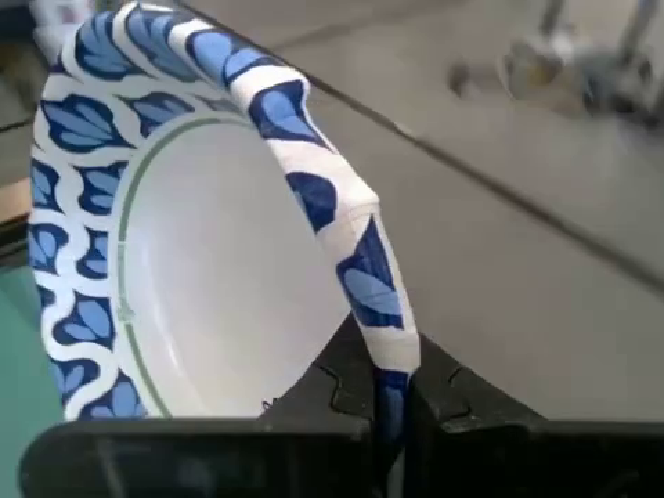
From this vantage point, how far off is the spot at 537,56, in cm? 287.3 cm.
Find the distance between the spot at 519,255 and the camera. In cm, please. 171.8 cm.
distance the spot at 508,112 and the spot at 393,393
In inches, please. 108.0 in.
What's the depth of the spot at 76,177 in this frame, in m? 0.176 m.
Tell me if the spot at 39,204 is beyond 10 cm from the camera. Yes.
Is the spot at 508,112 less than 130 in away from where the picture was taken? Yes.
